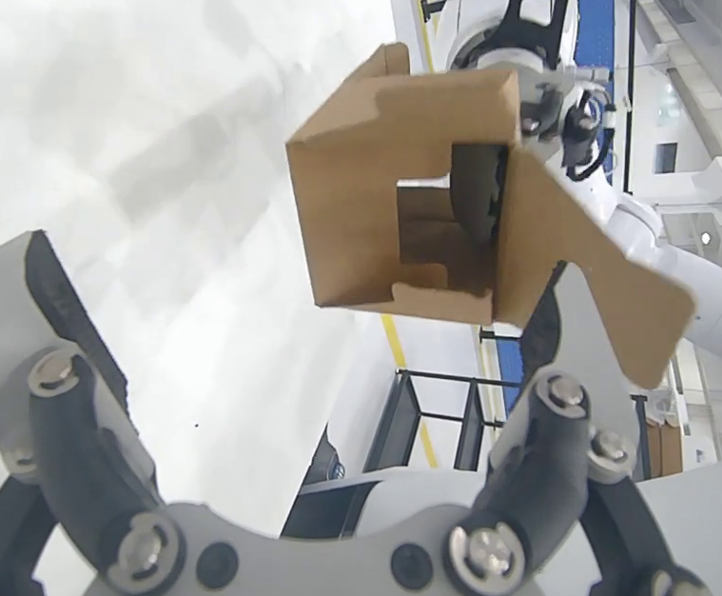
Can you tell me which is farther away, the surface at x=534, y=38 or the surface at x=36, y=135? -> The surface at x=534, y=38
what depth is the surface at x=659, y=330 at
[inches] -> 5.0 in
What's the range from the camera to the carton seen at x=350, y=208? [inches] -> 6.9 in
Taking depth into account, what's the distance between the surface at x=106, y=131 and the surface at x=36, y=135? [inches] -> 1.5 in
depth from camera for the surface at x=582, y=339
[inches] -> 4.1 in
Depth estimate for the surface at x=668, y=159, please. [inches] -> 211.8 in
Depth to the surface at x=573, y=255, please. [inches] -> 5.7 in
